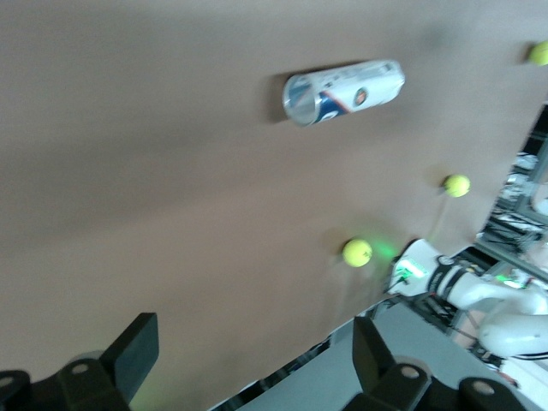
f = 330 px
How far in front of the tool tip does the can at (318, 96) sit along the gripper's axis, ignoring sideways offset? around 33.0 cm
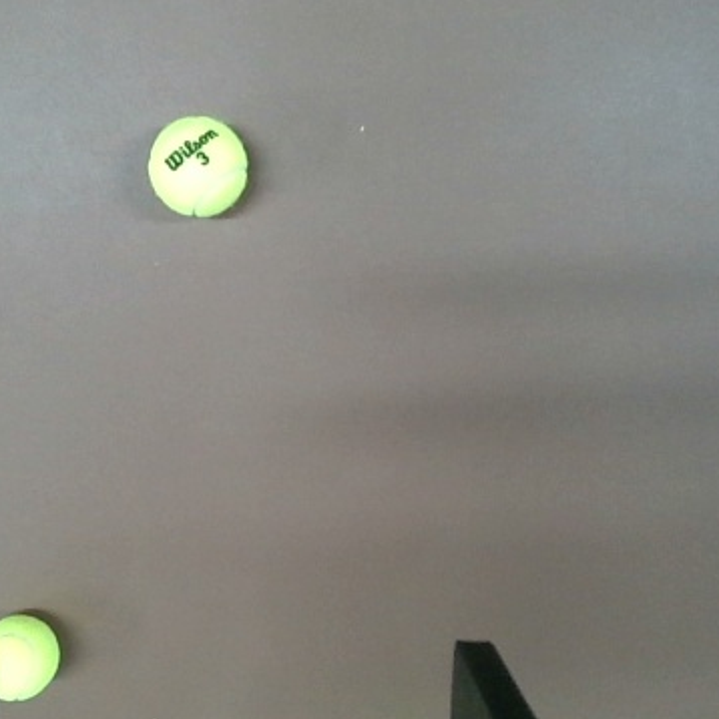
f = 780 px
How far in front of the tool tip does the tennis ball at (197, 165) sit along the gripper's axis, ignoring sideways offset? around 37.3 cm
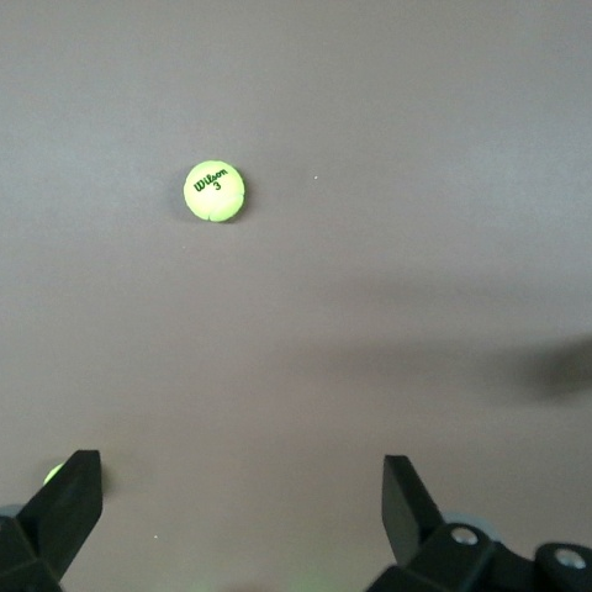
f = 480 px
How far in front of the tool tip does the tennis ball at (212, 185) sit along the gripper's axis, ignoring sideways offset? around 37.4 cm
